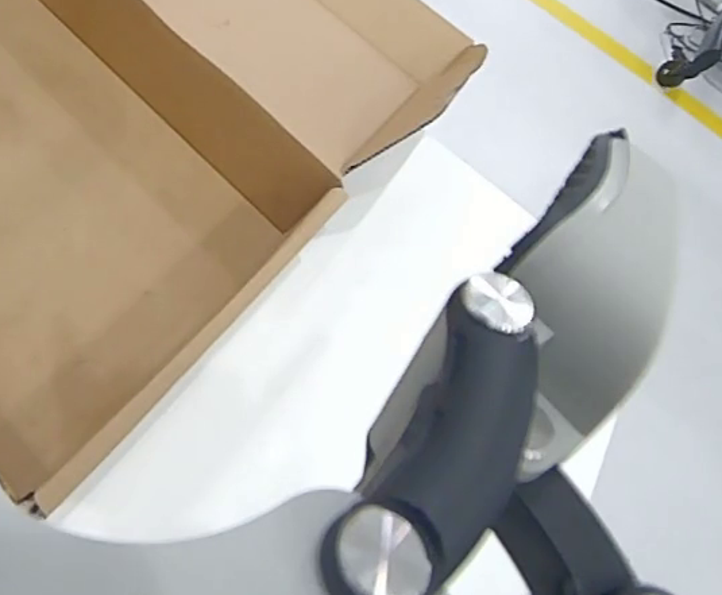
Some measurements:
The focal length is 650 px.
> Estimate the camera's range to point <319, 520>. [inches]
2.8 in
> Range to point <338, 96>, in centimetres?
42.2 cm
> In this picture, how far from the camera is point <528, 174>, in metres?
1.542 m
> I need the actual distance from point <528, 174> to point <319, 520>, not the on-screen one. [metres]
1.544 m
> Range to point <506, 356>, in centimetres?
9.1 cm
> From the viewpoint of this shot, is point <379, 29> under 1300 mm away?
yes
